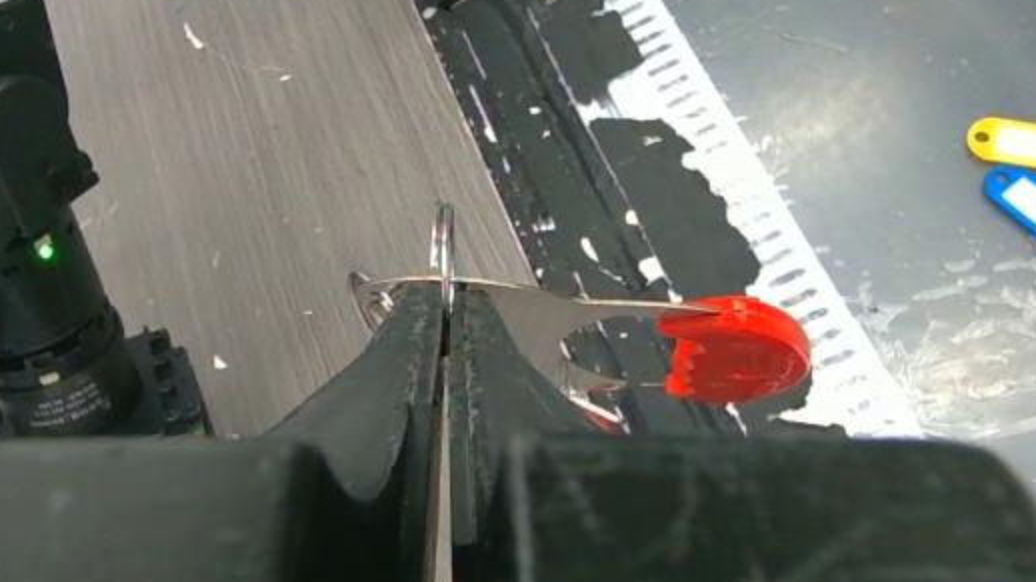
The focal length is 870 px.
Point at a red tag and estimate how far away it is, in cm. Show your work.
Location: (741, 349)
Opposite edges: (675, 354), (808, 343)
Apparent span = √((808 − 675)² + (354 − 343)²) = 133 px
Physical span ≈ 2.7 cm
Distance from the camera = focal length × physical span ÷ apparent span = 870 × 2.7 ÷ 133 = 17.7 cm
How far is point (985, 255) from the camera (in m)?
0.387
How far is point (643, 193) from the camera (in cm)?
45.1
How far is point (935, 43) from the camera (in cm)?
42.6
